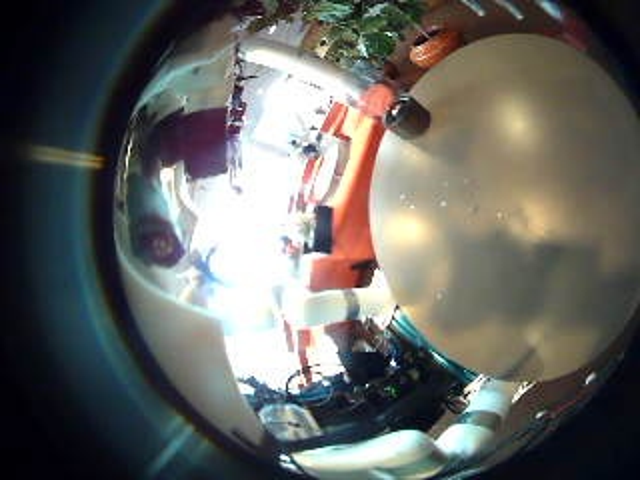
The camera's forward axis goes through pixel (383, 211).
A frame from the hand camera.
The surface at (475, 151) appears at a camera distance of 27.5 centimetres.
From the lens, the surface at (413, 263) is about 34.6 centimetres away.
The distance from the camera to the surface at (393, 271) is 38.8 centimetres.
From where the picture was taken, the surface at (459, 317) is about 22.9 centimetres away.
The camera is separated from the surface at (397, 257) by 38.9 centimetres.
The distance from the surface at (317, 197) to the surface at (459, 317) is 240.1 centimetres.
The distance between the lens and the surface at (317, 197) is 225.6 centimetres.
